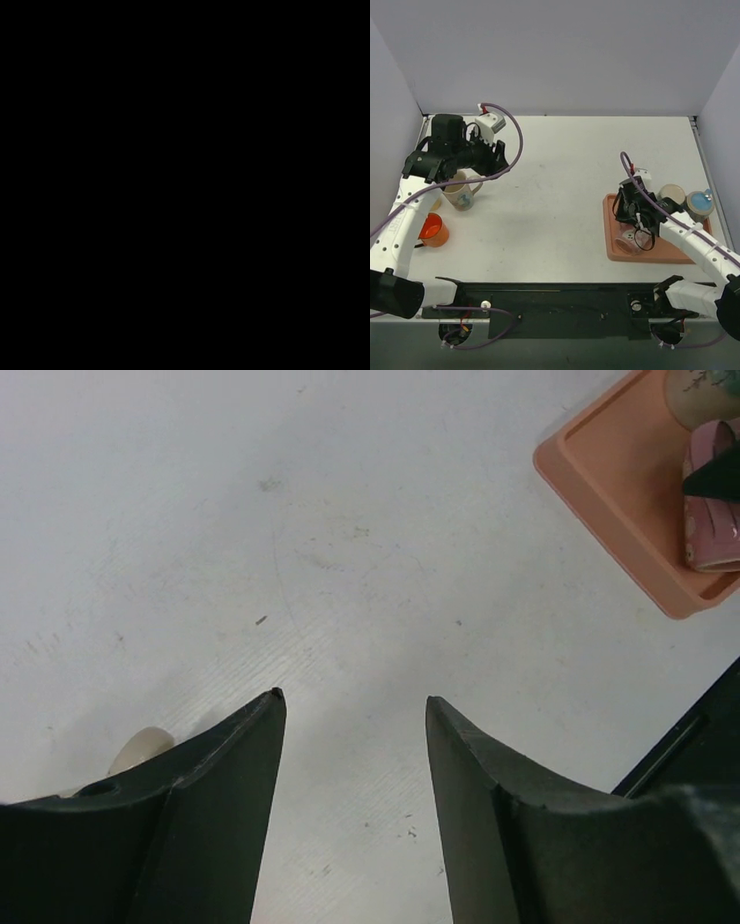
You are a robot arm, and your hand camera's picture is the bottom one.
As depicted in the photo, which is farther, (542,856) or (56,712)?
(56,712)

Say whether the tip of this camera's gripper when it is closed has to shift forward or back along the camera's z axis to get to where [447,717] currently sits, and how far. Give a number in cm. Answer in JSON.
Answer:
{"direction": "back", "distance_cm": 3.2}

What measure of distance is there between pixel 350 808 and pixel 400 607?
7.47 inches

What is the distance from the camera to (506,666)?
1.429 ft

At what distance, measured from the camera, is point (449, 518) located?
44.3 centimetres

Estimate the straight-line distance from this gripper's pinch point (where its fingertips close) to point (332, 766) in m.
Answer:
0.28

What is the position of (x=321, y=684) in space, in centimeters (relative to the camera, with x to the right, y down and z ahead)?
(-4.3, 2.9, 41.6)

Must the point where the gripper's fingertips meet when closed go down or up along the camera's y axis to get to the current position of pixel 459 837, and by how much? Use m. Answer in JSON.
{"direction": "down", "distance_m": 0.021}

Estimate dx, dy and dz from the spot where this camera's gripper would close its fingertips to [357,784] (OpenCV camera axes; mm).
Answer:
(-4, 102, 262)

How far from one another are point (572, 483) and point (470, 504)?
0.10 metres

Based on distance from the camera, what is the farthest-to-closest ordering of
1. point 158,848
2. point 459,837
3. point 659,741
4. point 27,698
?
1. point 659,741
2. point 27,698
3. point 459,837
4. point 158,848

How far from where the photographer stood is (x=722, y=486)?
343 millimetres

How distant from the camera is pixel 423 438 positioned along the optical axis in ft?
1.47

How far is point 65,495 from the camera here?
405 mm

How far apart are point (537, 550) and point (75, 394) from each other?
0.46 m

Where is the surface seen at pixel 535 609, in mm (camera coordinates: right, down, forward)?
(163, -42, 444)

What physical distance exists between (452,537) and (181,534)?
0.25 m

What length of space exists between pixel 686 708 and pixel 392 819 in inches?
12.39

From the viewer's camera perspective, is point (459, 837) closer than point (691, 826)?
No

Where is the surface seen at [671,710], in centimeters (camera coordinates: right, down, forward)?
(30.3, 5.9, 44.9)

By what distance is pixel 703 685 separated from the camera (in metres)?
0.46

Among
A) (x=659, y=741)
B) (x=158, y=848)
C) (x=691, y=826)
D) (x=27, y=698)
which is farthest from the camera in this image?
(x=659, y=741)

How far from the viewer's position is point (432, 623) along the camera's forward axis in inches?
16.99

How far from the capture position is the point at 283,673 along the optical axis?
41.3 centimetres

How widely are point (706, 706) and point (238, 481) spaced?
512 mm

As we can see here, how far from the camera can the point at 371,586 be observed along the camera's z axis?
42.9 centimetres

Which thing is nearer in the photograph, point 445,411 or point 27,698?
point 27,698
